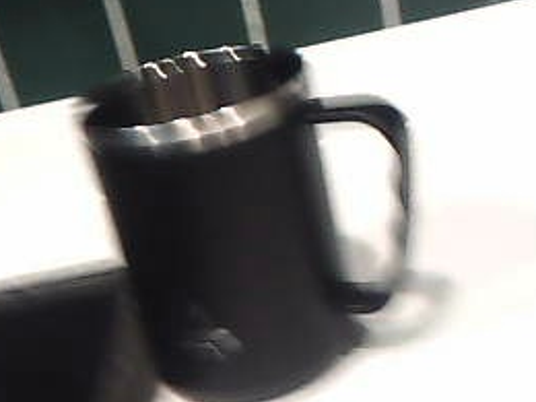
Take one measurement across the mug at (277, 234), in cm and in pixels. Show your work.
Physical span ≈ 13.4 cm
Edge pixels: (220, 47), (320, 372)
Span in pixels = √((320 − 220)² + (372 − 47)²) = 340 px
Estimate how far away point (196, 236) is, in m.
0.316
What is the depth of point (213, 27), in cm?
54.6
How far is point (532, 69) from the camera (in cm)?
53.6
